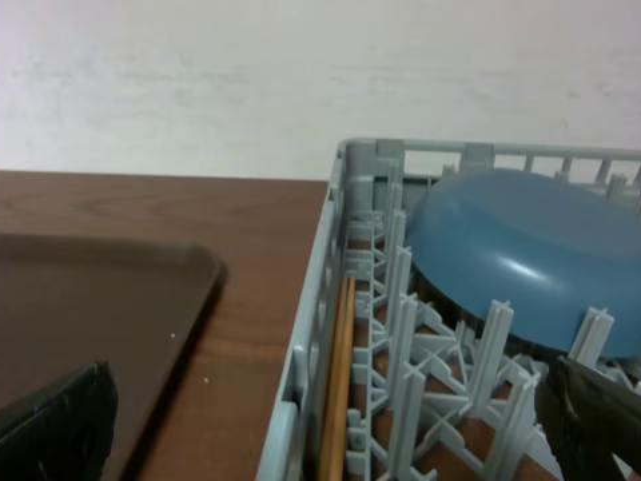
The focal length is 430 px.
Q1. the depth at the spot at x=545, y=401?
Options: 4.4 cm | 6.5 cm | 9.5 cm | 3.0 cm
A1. 9.5 cm

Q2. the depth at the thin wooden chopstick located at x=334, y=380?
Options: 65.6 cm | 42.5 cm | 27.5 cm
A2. 27.5 cm

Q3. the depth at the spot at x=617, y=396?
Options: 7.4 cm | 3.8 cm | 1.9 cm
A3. 7.4 cm

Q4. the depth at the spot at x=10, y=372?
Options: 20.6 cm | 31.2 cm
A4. 31.2 cm

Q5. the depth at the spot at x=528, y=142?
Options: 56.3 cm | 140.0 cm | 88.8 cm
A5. 56.3 cm

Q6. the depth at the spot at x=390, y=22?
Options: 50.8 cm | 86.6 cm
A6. 50.8 cm

